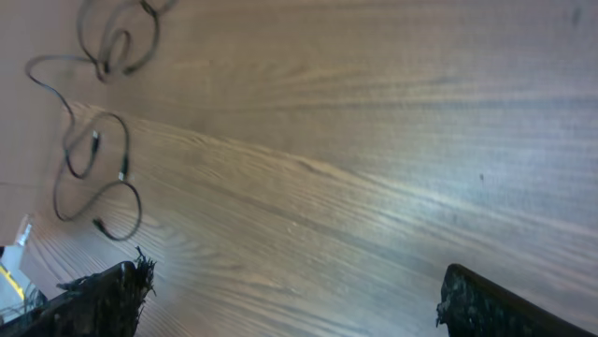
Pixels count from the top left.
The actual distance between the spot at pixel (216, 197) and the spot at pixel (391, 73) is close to 12 inches.
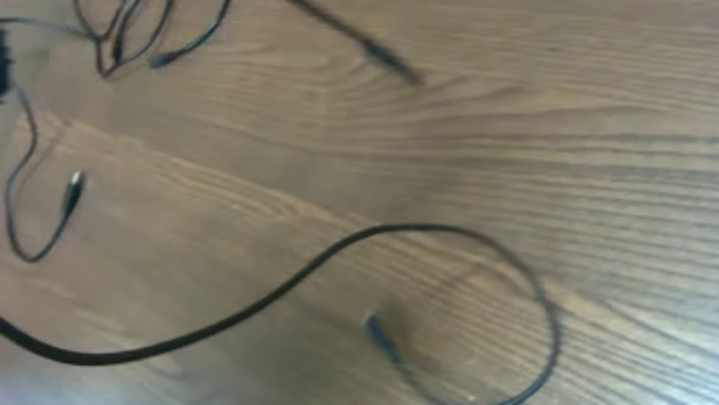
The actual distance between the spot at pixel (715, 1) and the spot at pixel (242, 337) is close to 16 inches.
